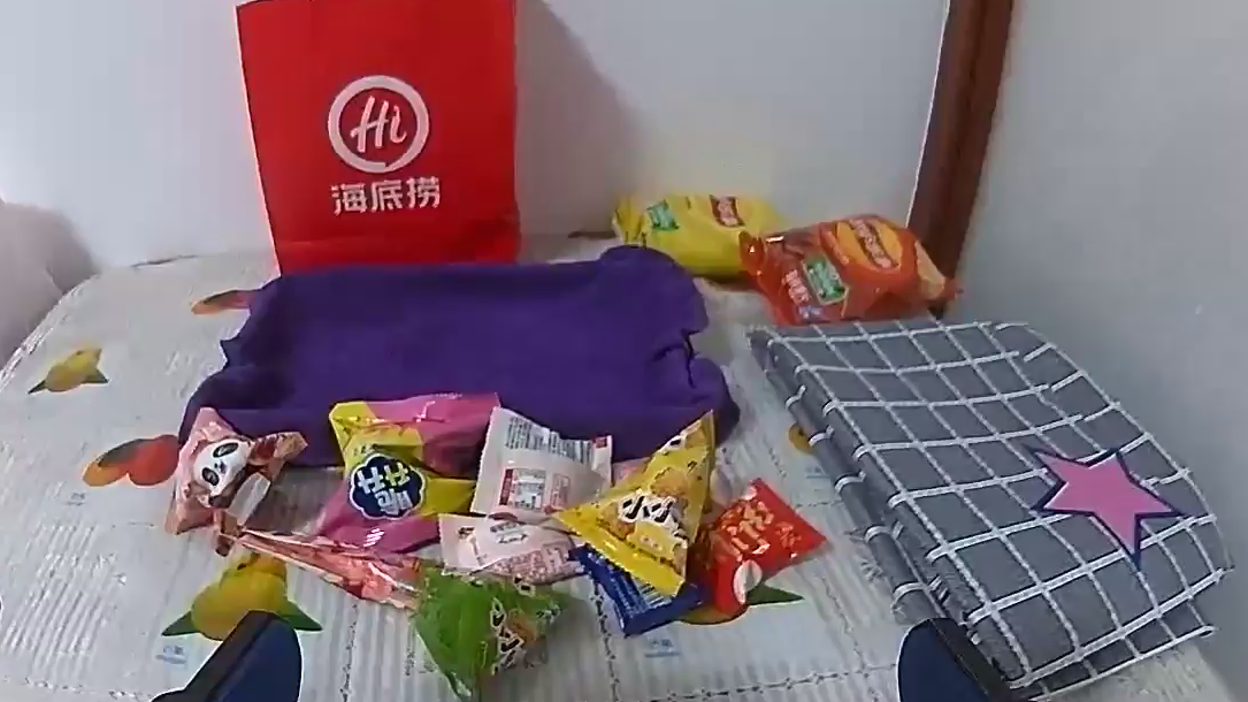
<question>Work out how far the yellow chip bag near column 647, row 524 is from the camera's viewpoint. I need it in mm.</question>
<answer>approximately 329 millimetres</answer>
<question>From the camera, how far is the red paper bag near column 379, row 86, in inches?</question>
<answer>approximately 19.9 inches</answer>
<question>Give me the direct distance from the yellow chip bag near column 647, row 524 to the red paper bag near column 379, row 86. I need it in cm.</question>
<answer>approximately 41.1 centimetres</answer>
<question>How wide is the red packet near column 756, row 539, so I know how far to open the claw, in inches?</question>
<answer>approximately 1.7 inches</answer>
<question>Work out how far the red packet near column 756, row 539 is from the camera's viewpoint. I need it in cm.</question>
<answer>approximately 35.8 centimetres</answer>
